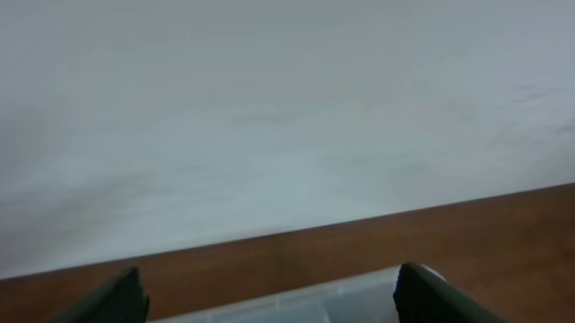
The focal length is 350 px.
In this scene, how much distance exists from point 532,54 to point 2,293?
2.060ft

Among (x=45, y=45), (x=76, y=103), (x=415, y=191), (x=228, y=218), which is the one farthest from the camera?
(x=415, y=191)

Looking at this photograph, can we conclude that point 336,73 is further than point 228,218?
No

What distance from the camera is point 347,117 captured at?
357mm

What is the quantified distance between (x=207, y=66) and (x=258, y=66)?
4.3cm

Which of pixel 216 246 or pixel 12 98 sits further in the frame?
pixel 216 246

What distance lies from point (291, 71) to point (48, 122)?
0.206m

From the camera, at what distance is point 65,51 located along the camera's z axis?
0.805 ft

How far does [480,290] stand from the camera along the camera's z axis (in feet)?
1.438

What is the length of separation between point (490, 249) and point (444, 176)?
12.0 cm

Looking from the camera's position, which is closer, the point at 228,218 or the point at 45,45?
the point at 45,45

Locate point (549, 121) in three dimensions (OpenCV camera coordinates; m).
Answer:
(0.325, -0.050, 0.441)

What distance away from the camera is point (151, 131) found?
1.016ft

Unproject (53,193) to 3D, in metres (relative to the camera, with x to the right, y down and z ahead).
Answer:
(-0.228, 0.031, 0.329)

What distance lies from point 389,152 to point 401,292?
0.330 metres

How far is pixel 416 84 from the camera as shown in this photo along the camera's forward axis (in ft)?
1.138

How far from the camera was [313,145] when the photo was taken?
14.74 inches

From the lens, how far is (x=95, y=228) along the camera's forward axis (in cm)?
37.6

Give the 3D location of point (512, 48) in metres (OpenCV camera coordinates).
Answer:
(0.218, -0.110, 0.344)

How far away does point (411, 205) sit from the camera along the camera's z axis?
50.3cm

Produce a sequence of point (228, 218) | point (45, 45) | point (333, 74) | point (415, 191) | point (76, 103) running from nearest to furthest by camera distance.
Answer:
point (45, 45) < point (76, 103) < point (333, 74) < point (228, 218) < point (415, 191)

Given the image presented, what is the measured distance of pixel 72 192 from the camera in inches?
13.16

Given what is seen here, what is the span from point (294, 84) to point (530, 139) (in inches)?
13.43
